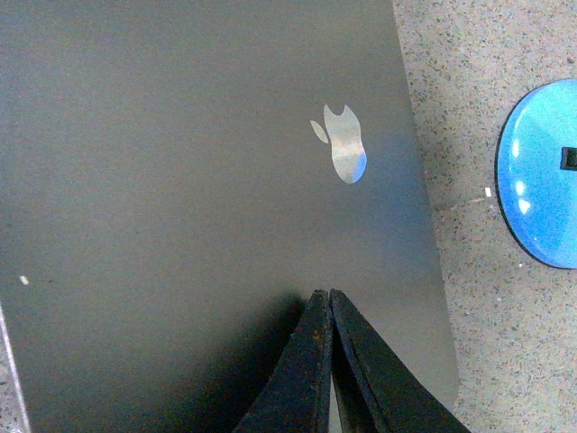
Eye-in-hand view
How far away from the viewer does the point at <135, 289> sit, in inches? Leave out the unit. 2.8
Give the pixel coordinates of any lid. <180, 181>
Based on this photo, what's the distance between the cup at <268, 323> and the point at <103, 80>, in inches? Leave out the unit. Not found.
